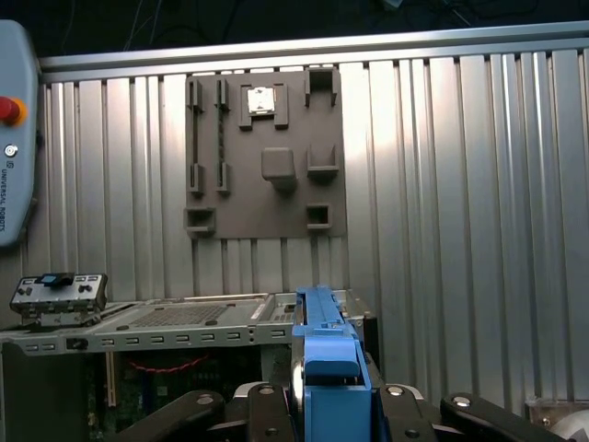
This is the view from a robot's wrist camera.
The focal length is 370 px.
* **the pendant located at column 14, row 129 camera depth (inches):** 18
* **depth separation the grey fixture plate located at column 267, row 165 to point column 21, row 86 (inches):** 5
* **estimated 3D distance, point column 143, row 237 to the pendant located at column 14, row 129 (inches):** 8
